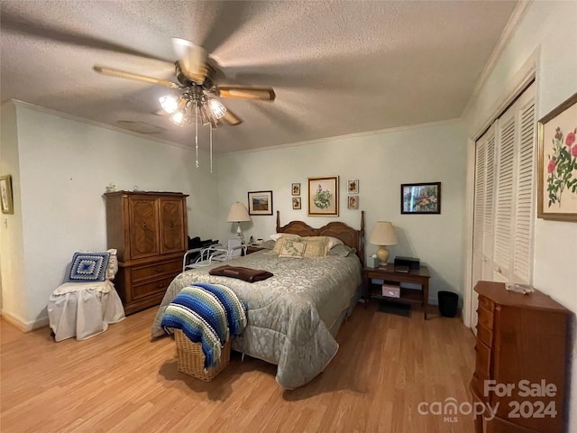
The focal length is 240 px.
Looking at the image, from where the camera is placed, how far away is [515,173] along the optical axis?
1.61m

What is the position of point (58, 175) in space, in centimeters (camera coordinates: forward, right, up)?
(290, -282, 50)

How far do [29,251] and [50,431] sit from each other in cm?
212

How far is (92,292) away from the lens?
106 inches

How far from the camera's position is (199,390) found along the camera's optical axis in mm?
1833

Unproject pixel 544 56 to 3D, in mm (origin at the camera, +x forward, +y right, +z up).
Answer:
(1186, 1284, 801)

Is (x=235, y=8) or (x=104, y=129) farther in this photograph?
(x=104, y=129)

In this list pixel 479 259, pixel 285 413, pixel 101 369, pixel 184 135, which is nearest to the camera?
pixel 285 413

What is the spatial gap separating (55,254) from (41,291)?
0.44m

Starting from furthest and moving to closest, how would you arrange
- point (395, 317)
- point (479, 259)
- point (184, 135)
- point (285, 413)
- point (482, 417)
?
point (184, 135) → point (395, 317) → point (479, 259) → point (285, 413) → point (482, 417)

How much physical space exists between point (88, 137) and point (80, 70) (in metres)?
1.44

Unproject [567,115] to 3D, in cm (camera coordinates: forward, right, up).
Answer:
(99, 117, 42)

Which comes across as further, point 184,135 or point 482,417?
point 184,135

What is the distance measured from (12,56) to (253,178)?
128 inches

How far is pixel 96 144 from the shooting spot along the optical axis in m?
3.22

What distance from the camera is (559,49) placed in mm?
1072

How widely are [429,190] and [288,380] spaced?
2973mm

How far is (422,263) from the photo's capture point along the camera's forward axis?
11.1ft

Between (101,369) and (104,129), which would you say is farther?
(104,129)

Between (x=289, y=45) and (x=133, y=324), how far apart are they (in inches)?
134

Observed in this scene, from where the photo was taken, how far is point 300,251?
11.2 feet

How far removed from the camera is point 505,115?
1.82 meters

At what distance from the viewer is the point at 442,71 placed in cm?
205
